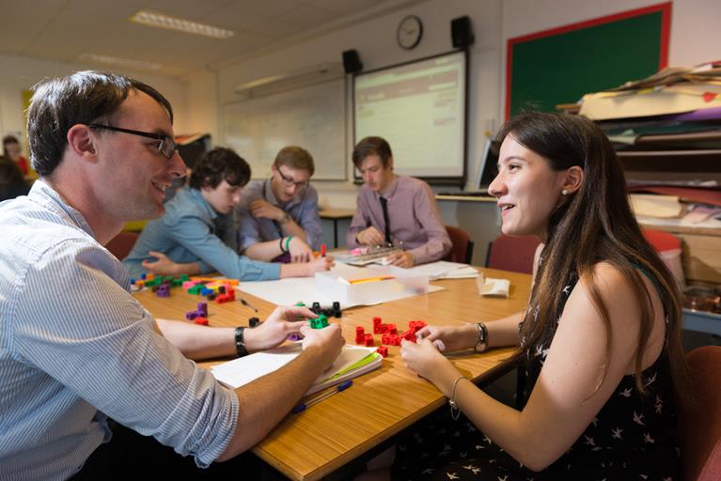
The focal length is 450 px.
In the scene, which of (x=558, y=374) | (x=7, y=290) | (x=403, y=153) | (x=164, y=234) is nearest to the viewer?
(x=7, y=290)

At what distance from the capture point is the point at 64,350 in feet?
2.28

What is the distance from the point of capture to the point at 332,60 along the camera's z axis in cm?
538

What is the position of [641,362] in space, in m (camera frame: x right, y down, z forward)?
(0.55, 0.24, 0.88)

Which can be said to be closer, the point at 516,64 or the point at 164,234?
the point at 164,234

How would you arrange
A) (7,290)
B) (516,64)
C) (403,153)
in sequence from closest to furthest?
(7,290)
(516,64)
(403,153)

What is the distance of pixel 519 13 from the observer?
149 inches

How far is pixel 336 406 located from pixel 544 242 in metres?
0.67

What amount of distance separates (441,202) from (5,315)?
3.91 m

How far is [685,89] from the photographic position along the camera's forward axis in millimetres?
2270

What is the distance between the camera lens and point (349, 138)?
211 inches

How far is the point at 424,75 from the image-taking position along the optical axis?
4.44 m

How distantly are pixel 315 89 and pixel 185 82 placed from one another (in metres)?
3.54

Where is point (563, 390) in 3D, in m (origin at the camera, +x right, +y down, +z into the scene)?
(0.38, 0.28, 0.85)

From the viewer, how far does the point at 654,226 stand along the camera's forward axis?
7.82ft

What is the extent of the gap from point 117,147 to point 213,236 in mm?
1236

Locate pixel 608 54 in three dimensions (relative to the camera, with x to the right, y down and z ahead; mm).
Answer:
(1834, -1379, 3318)

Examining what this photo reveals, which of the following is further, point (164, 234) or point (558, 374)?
point (164, 234)

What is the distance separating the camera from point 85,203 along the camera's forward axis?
0.93m

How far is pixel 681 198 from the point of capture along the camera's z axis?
91.5 inches

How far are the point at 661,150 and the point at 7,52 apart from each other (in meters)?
7.87

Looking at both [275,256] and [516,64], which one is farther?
[516,64]

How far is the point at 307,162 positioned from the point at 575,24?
7.98ft
